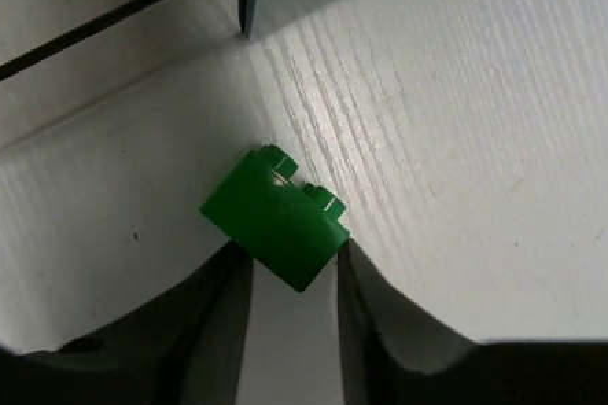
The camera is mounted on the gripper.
Q1. Robot, how far are your fingertips from the green lego at column 283, row 223? I need it in millimetres. A rough figure will do.
A1. Close to 18 mm.

